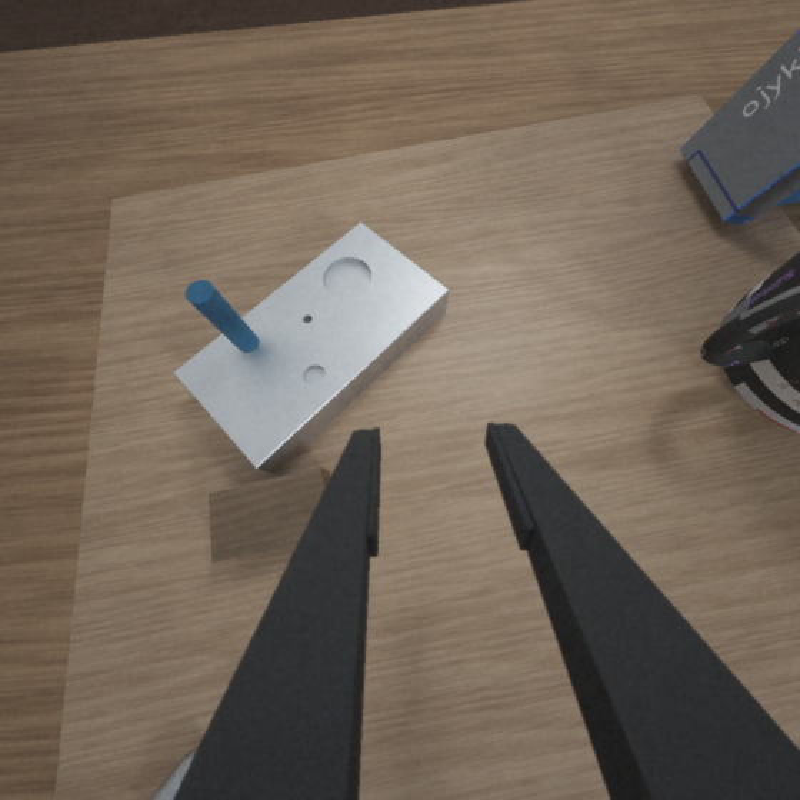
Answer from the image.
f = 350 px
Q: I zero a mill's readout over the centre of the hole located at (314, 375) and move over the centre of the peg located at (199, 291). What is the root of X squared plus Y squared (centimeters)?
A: 4.1 cm.
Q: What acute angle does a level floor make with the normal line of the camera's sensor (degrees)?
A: 71 degrees.
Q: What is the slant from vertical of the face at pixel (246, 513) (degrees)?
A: 90 degrees.
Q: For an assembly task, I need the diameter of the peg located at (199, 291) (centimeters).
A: 1.1 cm.
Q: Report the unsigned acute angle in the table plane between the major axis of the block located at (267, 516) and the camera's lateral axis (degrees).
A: 13 degrees.
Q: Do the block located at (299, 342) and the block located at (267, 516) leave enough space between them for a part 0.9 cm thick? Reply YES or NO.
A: NO.
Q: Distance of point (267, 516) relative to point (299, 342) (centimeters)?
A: 8.6 cm.
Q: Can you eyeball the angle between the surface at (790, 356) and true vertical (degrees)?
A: 4 degrees.
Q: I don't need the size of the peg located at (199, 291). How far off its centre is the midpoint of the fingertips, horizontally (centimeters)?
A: 11.0 cm.
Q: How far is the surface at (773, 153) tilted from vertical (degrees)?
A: 18 degrees.
